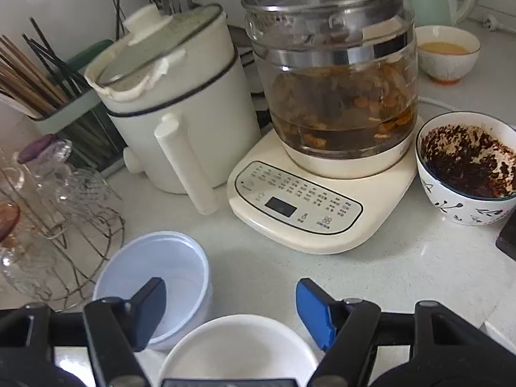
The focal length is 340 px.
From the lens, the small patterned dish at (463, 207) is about 23.7 cm away.
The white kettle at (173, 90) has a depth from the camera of 32.1 cm.
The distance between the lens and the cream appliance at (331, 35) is 22.7 cm.
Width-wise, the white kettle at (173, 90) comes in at 15.7 cm.
